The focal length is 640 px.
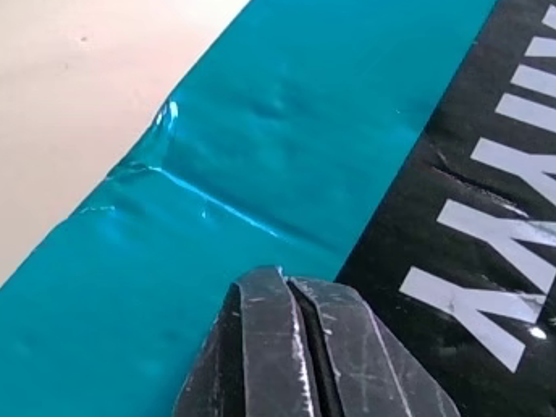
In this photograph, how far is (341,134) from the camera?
0.137 metres

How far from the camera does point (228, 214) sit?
12.5 cm

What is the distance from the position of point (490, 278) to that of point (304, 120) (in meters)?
0.051

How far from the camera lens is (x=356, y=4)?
0.535ft

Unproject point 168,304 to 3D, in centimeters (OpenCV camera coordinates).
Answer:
(-1.9, 1.7, 11.2)

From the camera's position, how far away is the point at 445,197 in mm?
126

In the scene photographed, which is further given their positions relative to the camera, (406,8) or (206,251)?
(406,8)

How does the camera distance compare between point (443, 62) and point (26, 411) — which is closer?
point (26, 411)

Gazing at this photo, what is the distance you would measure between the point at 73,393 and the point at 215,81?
0.077 meters

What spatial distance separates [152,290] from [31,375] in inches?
1.00

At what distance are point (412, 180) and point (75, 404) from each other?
76 mm

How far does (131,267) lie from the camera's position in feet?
0.384

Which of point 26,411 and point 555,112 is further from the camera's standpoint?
point 555,112

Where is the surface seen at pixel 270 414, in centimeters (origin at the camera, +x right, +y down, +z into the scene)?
(-0.1, 2.1, 6.3)

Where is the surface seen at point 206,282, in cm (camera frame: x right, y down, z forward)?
(-1.3, 1.4, 11.5)

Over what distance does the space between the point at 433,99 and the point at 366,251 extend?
4.3 centimetres

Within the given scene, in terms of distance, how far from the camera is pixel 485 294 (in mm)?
111

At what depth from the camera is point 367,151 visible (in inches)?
5.27

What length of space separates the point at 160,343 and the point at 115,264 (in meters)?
0.019

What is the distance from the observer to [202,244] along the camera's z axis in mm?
120

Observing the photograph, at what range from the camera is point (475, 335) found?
0.107 meters
